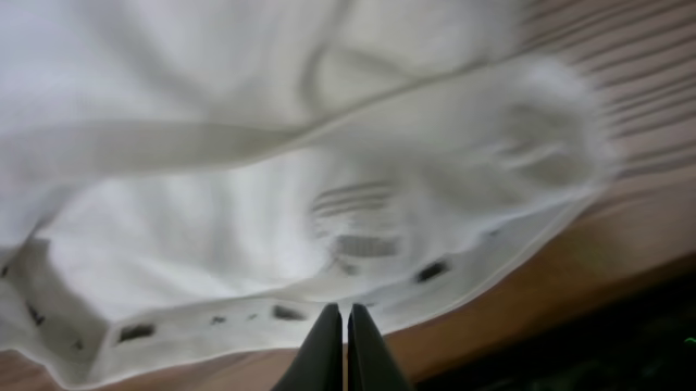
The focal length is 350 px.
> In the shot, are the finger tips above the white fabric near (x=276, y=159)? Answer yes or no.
no
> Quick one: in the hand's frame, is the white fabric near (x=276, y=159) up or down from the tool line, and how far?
up 3.4 centimetres
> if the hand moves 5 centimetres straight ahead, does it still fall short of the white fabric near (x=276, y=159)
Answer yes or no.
no
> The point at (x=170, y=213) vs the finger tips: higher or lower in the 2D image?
higher
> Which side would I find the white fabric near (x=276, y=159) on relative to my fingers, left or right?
left
